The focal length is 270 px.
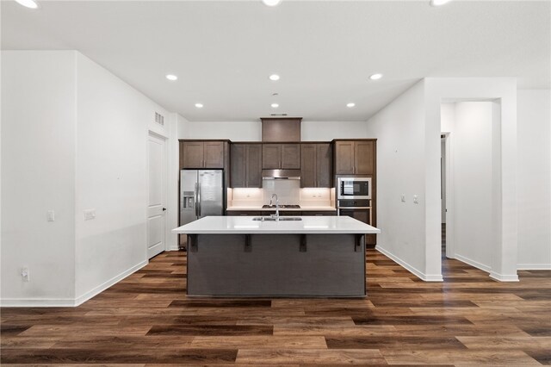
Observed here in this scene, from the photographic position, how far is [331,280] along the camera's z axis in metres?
3.33

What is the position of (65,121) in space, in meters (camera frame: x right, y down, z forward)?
(-2.48, -0.74, 3.13)

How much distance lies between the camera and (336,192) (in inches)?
237

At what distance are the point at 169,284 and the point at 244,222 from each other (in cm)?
145

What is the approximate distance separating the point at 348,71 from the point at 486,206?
10.6 feet

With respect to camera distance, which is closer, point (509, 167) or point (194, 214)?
point (509, 167)

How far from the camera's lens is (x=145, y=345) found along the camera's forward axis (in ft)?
7.70

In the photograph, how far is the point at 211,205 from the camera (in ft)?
19.0

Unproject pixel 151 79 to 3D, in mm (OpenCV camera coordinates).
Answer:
(-1873, -1562, 3998)

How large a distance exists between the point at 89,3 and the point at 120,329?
3.02 meters

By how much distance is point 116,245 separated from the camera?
3.86 m

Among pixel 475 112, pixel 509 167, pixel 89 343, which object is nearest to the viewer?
pixel 89 343

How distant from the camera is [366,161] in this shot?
6074 millimetres

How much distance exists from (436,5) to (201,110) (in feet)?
14.8

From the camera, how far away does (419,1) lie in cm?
231

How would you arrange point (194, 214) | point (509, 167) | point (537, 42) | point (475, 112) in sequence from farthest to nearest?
point (194, 214)
point (475, 112)
point (509, 167)
point (537, 42)

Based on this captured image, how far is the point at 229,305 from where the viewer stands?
10.3 feet

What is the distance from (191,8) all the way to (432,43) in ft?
8.45

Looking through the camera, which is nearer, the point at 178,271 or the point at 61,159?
the point at 61,159

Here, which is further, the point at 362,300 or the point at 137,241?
the point at 137,241

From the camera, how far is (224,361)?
2135 mm

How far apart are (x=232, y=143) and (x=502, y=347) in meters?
5.51

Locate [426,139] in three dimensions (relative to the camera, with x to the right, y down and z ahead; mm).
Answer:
(2212, -636, 3887)
